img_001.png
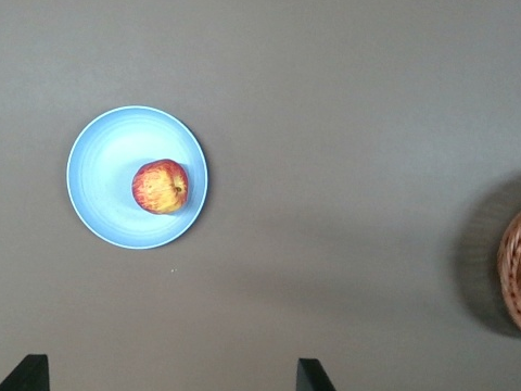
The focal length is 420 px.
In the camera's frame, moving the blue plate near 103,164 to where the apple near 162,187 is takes 9.1 cm right, 3.9 cm down and 6.7 cm back.
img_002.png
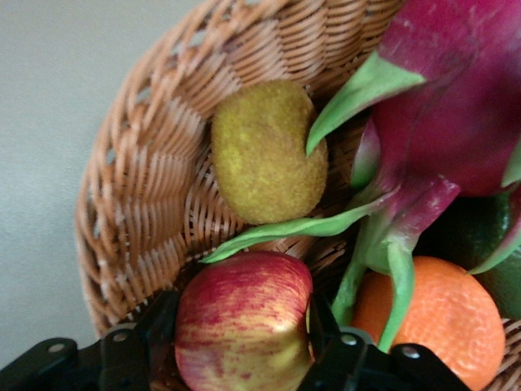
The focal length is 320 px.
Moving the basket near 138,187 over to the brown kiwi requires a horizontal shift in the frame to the right.
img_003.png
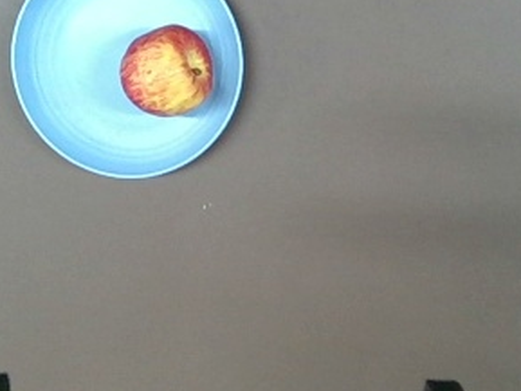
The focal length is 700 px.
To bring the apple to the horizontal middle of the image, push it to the right.
